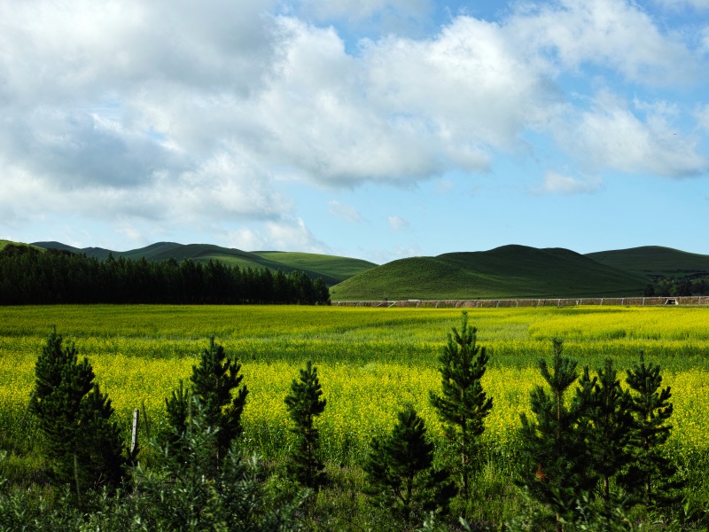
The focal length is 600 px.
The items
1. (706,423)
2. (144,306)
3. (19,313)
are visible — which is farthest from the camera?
(144,306)

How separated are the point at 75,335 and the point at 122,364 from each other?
20.0m

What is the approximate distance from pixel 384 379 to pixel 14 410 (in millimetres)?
12187

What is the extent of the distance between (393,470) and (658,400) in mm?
4078

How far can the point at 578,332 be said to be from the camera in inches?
1692

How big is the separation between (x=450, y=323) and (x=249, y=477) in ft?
182

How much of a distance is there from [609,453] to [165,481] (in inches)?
257

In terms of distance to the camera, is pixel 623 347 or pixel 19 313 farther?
pixel 19 313

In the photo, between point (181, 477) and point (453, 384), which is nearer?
point (181, 477)

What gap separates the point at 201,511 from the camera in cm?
461

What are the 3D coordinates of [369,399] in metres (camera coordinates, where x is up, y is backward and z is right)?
(-4.14, -18.57, 0.45)

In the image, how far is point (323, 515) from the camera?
214 inches

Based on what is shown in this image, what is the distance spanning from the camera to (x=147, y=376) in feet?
80.5

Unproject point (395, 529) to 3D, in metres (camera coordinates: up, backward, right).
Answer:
(-3.61, -8.22, 0.56)

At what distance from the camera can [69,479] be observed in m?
10.5

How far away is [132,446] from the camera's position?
37.5 ft

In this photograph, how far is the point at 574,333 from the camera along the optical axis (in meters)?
42.5

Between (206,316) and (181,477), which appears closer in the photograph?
(181,477)

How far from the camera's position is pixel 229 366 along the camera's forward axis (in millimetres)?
11552

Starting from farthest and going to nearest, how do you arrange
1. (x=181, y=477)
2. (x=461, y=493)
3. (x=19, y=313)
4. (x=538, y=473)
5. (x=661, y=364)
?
(x=19, y=313) → (x=661, y=364) → (x=461, y=493) → (x=538, y=473) → (x=181, y=477)

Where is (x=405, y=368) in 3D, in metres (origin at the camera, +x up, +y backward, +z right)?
(-4.34, -25.41, 2.15)

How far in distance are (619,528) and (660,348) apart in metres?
31.4

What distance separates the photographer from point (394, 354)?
32.5 meters
